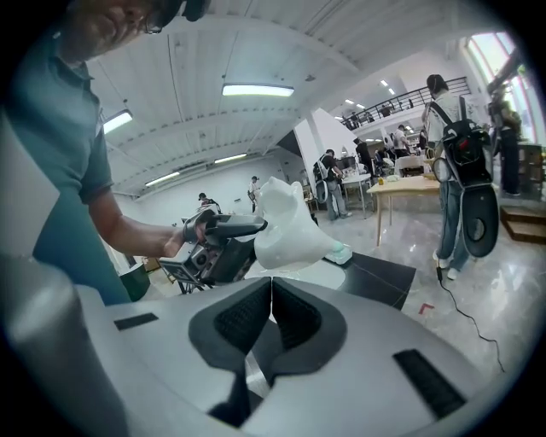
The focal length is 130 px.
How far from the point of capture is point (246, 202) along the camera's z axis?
5.167 metres

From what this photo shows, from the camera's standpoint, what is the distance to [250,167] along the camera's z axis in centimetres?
488.1

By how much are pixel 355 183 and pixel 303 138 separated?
89.23 inches

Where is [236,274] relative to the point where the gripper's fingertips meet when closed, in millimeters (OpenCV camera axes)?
(-52, 41, 87)

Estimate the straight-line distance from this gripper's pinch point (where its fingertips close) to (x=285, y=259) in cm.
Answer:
5.2

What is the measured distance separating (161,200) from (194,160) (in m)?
2.318

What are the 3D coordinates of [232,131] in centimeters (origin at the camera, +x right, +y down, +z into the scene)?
(-108.6, -227.6, 299.6)

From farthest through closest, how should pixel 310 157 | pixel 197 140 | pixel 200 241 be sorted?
1. pixel 310 157
2. pixel 197 140
3. pixel 200 241

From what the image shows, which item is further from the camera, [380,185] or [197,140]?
[197,140]

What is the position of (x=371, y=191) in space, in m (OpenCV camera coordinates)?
(1.111, -0.283, 1.228)

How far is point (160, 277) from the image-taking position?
241.8 centimetres

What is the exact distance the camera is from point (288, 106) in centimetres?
252.7

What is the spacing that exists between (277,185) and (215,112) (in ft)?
9.483

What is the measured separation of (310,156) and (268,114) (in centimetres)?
174.9

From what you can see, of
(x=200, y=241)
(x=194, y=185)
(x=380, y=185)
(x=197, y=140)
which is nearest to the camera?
(x=200, y=241)

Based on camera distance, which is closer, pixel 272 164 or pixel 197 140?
pixel 197 140

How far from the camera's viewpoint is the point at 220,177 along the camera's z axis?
4.676 meters

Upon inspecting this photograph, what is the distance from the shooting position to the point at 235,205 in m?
5.079

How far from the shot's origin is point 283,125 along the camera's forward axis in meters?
3.418

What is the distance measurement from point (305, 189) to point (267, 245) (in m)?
3.965

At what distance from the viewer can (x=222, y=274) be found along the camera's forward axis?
186 millimetres

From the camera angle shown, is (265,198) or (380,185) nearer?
(265,198)

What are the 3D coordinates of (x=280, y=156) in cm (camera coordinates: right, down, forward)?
(30.0, -249.2, 502.9)

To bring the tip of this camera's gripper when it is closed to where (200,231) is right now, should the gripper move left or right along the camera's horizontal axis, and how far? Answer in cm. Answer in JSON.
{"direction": "left", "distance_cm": 11.1}

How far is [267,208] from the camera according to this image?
20.0 centimetres

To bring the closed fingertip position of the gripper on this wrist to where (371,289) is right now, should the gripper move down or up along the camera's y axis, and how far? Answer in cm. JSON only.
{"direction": "down", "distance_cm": 15.2}

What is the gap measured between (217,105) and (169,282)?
3.648 metres
